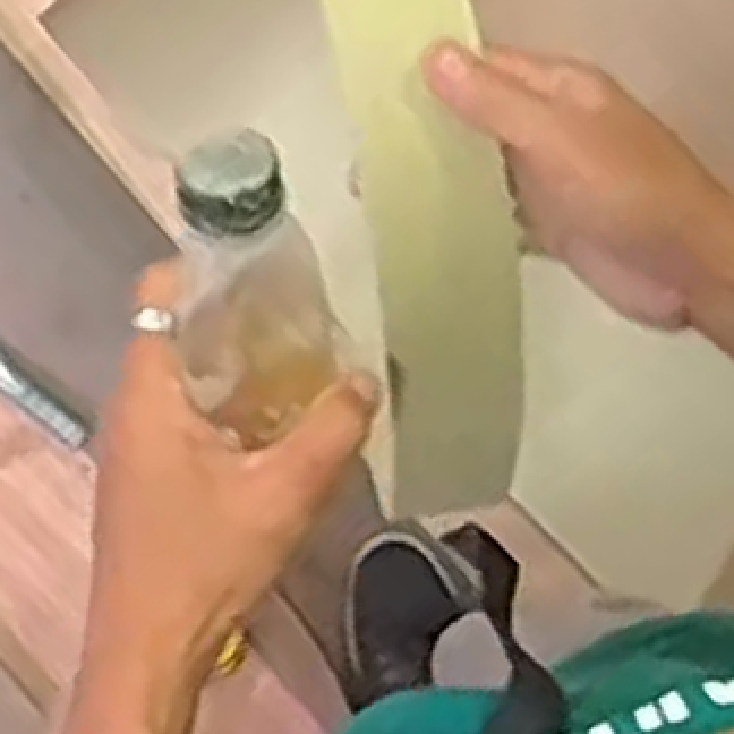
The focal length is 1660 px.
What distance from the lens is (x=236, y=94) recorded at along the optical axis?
54.48 inches

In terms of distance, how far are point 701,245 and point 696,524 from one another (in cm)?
133.2

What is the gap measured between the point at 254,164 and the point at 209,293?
2.21 inches

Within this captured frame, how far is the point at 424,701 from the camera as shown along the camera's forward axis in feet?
2.147

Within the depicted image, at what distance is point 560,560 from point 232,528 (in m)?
0.999

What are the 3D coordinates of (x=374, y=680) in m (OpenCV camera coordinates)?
(0.006, 0.272, 1.494)

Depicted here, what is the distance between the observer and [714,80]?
62.83 inches

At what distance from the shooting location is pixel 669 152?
56.5 centimetres

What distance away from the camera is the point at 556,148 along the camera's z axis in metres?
0.569

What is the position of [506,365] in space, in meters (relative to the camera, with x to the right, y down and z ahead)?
(0.054, -0.001, 0.655)

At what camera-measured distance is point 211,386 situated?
0.520 metres

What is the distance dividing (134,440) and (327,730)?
1016mm

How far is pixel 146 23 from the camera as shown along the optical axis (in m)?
1.361

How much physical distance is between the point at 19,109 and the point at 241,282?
1.107 metres

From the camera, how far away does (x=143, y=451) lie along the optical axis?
1.721ft

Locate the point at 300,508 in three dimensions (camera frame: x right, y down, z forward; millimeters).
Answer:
(-21, 43, 517)

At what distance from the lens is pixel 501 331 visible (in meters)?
0.645
